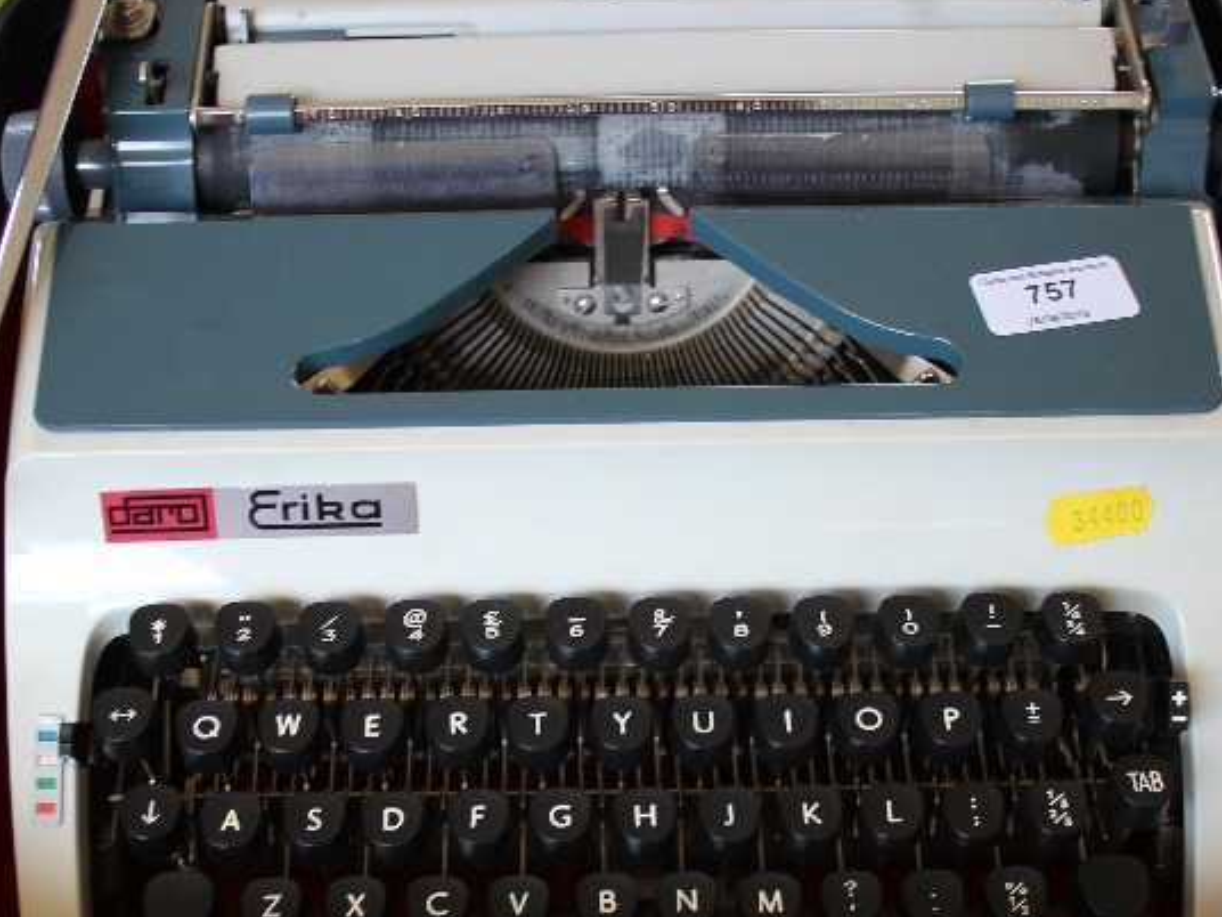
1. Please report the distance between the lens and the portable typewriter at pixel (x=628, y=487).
~561 mm.
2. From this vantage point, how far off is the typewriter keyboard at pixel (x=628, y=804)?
~540 mm.
